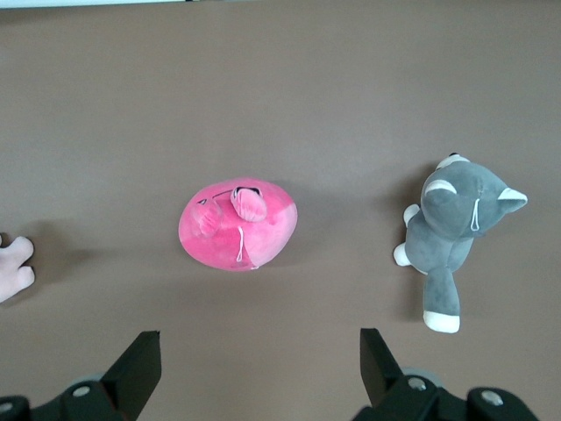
**Distance from the end of the fingers to the pink toy located at (238, 223), please.**
About 0.307 metres.

